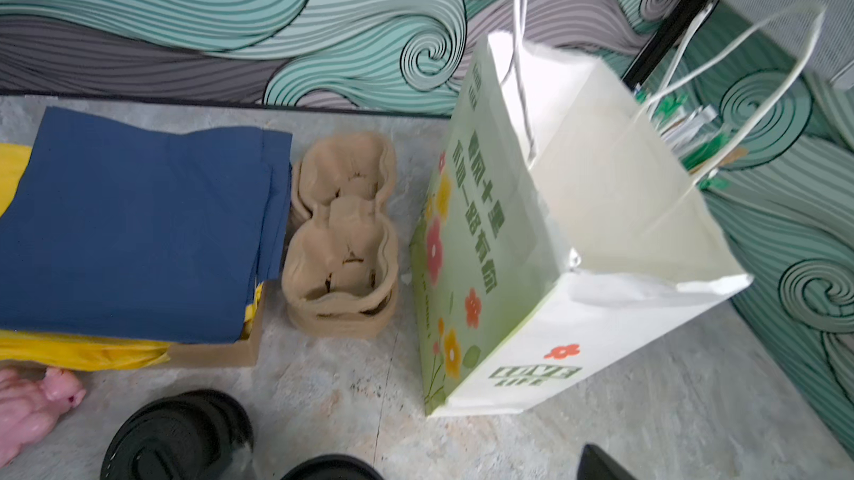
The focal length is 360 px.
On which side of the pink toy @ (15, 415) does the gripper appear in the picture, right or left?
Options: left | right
right
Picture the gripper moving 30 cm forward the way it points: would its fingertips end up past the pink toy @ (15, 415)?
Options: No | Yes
Yes
